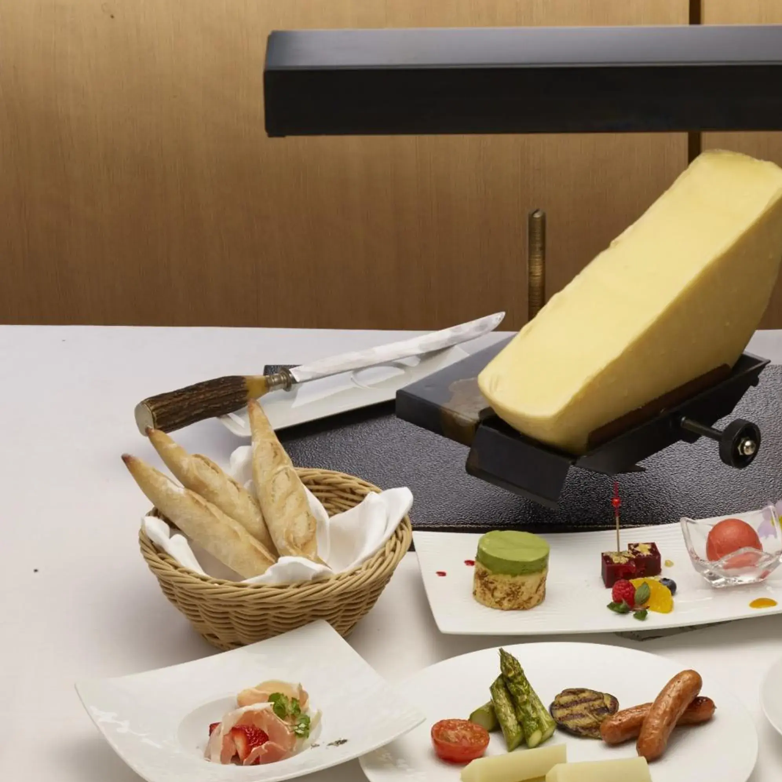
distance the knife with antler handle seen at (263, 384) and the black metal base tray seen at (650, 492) 0.35 meters
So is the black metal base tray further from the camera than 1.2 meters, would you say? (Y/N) Y
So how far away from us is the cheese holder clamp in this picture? 1.62 meters
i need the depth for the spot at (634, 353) 1.58 meters
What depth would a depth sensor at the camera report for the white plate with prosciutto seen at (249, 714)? 1.34 meters
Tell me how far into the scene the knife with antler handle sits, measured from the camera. 1.80 meters
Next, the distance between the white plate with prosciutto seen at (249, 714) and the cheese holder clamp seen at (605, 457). 0.39 meters
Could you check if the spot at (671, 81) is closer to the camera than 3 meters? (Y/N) Y
